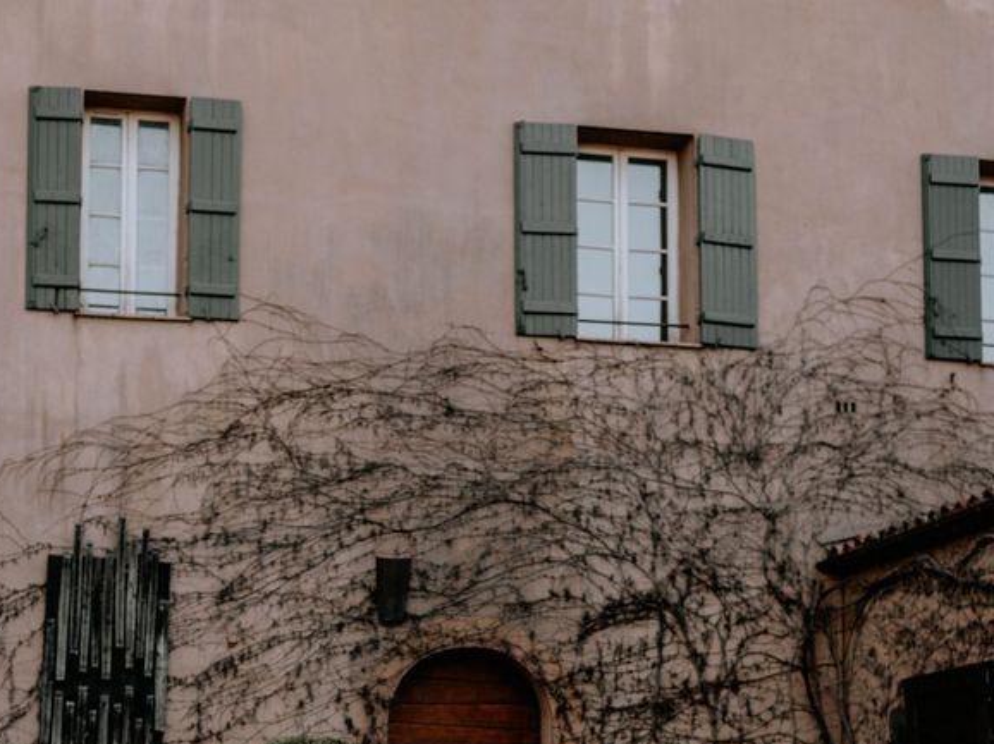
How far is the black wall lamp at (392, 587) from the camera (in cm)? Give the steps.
Edges: (394, 557), (390, 626)
Real size ≈ 40.9 cm
Apparent size = √((394 − 390)² + (626 − 557)²) = 69 px
Focal length ≈ 2470 px
Depth = focal length × real size ÷ apparent size = 2470 × 40.9 ÷ 69 = 1464.1 cm
